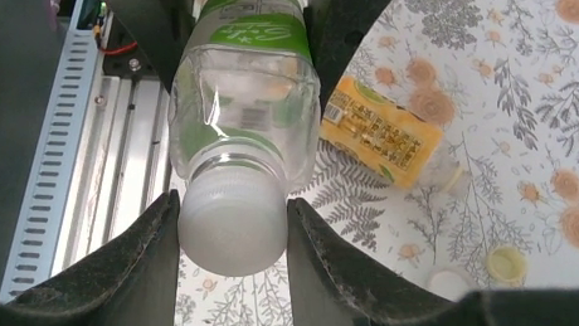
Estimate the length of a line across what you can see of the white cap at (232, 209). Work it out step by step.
Real size ≈ 3.2 cm
Edges: (232, 165), (232, 276)
Size in pixels = 276 - 165 = 111 px
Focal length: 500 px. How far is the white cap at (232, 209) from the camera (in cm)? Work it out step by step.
Depth = focal length * real size / size in pixels = 500 * 3.2 / 111 = 14.4 cm
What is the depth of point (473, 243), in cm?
43.7
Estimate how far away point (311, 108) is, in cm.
18.4
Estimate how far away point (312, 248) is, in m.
0.101
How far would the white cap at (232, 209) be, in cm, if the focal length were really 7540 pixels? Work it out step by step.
Depth = focal length * real size / size in pixels = 7540 * 3.2 / 111 = 217.4 cm
